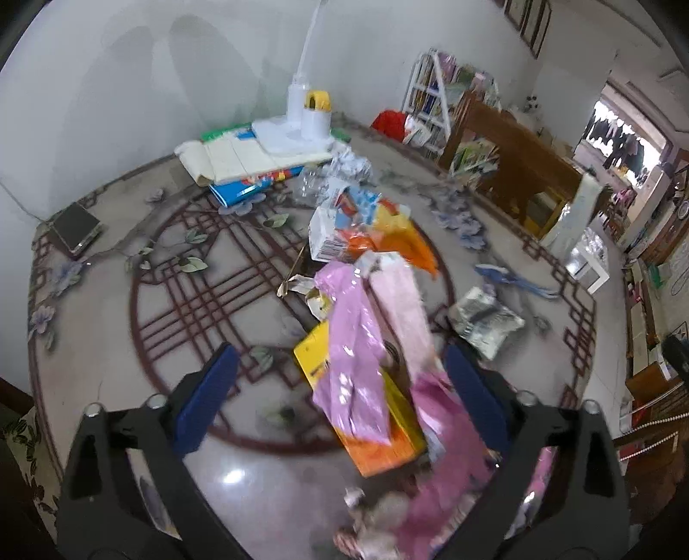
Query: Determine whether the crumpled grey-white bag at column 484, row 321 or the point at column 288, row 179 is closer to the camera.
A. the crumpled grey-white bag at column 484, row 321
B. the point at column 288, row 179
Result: A.
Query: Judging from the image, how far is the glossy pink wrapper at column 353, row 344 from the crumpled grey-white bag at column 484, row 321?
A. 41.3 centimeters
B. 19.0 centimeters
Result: B.
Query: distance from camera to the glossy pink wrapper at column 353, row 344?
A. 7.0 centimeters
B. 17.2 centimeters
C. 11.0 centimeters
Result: B.
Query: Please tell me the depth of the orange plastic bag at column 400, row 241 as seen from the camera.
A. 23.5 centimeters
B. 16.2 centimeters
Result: A.
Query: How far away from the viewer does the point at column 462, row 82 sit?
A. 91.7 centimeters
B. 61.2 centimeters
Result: A.
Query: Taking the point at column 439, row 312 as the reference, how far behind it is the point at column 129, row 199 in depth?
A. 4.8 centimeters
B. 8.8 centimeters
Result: A.
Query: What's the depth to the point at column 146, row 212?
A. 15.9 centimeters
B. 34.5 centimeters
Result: B.
